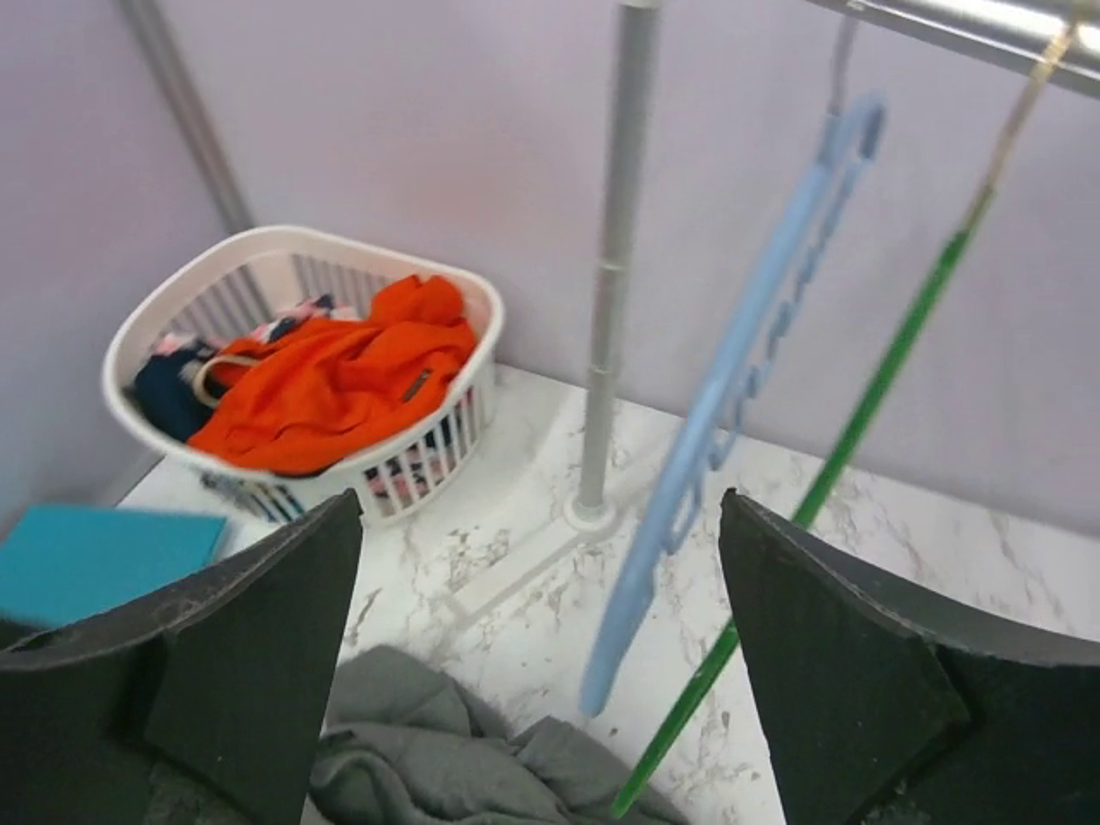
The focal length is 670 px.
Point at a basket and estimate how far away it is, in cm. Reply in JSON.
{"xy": [258, 274], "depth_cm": 86.1}
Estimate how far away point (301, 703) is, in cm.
11.2
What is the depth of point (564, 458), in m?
0.78
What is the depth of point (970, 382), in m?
0.63
